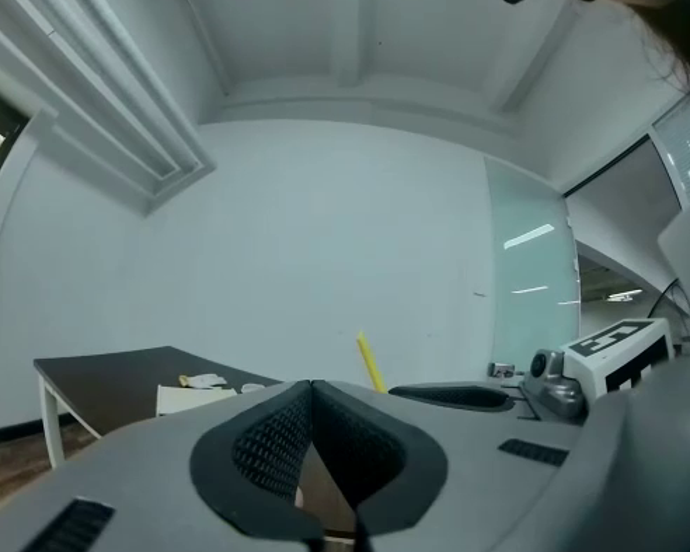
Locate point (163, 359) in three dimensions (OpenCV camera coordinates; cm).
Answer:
(-92.3, 43.9, 80.8)

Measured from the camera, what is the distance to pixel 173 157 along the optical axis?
1.176 metres

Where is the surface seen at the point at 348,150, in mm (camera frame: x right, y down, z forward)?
(47, -931, 1453)

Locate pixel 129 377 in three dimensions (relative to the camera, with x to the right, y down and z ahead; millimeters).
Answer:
(-808, 398, 513)

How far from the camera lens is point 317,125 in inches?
58.84

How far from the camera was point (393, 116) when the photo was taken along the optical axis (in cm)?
179.7

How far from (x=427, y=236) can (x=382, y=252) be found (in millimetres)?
331

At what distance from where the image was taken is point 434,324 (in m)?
1.248

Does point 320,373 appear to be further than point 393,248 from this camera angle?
No

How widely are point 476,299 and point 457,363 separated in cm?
42.4

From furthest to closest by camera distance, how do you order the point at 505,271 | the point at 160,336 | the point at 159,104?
the point at 505,271, the point at 160,336, the point at 159,104

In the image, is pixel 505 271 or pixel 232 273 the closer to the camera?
pixel 232 273

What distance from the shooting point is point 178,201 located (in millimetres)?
1290

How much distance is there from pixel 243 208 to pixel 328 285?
79.6 cm

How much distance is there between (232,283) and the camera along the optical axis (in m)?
1.201

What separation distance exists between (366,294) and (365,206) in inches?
22.69

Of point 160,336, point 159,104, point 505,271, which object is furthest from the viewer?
point 505,271

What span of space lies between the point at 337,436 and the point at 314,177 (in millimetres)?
1525

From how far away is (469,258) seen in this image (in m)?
1.353

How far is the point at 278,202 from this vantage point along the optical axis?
1.330 meters

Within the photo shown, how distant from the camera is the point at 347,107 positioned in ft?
5.835

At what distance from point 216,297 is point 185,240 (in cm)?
51.1

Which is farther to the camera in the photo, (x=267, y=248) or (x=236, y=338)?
(x=267, y=248)
